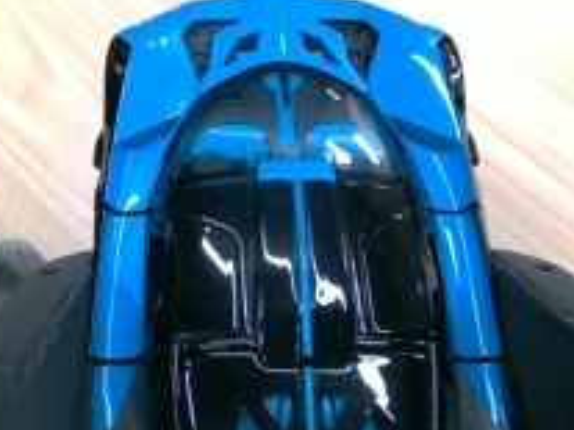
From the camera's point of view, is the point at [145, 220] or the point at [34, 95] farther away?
Farther: the point at [34, 95]
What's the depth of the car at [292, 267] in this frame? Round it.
Roughly 0.07 m from the viewpoint.
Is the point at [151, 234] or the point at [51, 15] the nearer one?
I'd say the point at [151, 234].
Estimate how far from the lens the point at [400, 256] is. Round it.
Somewhere near 0.08 m.
